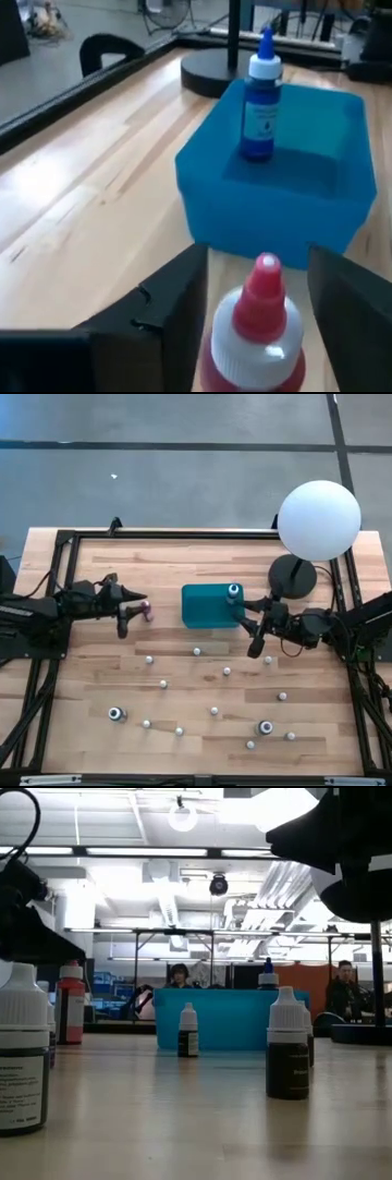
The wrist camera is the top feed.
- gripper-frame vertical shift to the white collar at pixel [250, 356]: 19 mm down
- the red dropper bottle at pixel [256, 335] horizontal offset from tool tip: 3 mm left
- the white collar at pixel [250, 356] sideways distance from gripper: 5 mm left
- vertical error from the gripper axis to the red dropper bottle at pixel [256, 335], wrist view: 12 mm down
